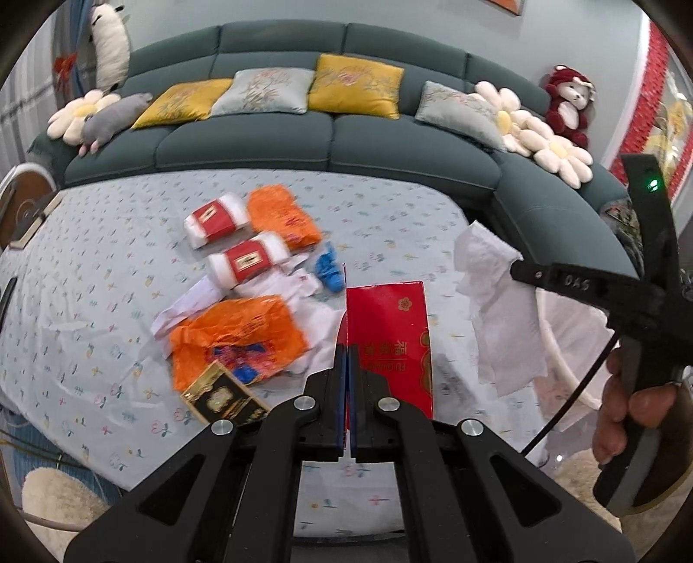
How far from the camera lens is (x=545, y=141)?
41.81 inches

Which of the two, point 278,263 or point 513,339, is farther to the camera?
point 278,263

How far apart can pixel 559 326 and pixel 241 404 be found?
1.932 feet

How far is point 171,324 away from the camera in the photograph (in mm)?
229

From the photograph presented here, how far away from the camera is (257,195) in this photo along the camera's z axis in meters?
0.38

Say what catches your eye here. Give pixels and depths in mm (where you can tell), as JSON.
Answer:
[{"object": "black-and-gold box", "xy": [221, 398], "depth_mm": 212}, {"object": "dark green sofa", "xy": [325, 143], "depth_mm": 852}, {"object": "red envelope box", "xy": [390, 328], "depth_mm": 145}, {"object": "blue scrap", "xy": [328, 269], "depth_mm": 337}, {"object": "table", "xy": [108, 303]}, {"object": "cloth", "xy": [497, 312], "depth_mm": 211}]

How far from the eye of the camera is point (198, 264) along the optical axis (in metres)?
0.33

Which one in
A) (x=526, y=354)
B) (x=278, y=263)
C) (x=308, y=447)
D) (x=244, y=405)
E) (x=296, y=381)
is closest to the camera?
(x=308, y=447)

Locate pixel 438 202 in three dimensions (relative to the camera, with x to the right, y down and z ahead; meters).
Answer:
(0.190, -0.164, 0.519)

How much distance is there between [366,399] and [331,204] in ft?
1.36

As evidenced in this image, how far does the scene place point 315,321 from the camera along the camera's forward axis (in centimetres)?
28.0

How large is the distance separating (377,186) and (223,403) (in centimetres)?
47.1

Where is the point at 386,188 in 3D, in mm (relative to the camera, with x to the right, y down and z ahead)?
(79, -191, 523)

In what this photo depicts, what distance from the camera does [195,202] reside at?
0.43 metres

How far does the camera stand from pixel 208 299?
10.70 inches

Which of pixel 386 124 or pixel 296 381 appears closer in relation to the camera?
pixel 296 381

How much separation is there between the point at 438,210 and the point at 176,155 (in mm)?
933

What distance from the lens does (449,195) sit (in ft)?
3.30
